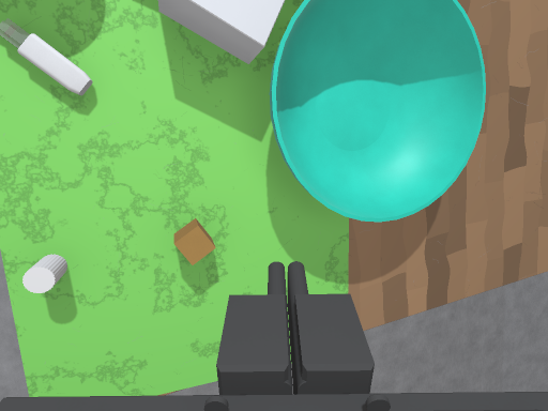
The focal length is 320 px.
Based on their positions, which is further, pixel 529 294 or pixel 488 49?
pixel 529 294

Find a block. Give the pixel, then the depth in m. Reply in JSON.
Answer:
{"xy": [194, 242], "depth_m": 0.241}

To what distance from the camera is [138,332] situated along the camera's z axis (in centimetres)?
26.8

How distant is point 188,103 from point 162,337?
0.644 ft

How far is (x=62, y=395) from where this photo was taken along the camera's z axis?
25.8cm

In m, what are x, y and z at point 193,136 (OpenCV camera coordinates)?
(-0.064, -0.055, 0.255)

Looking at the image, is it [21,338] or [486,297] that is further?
[486,297]

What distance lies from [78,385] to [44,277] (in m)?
0.108

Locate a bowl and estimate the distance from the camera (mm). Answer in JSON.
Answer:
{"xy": [378, 102], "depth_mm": 293}

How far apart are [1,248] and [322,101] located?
0.270 meters

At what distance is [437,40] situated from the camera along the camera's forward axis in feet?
0.884

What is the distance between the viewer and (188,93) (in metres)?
0.248

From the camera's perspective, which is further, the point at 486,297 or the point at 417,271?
the point at 486,297

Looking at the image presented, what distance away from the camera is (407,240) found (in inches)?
13.19

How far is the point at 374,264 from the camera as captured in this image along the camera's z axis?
1.075 feet

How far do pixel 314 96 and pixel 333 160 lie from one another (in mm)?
57

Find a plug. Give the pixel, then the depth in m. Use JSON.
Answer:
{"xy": [46, 58], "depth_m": 0.208}

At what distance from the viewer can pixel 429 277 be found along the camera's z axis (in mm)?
353

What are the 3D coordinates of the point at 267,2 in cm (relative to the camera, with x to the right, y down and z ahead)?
(-0.5, -13.2, 20.9)

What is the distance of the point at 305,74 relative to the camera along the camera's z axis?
10.43 inches

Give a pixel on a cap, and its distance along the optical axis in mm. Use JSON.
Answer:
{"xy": [45, 274], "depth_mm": 215}
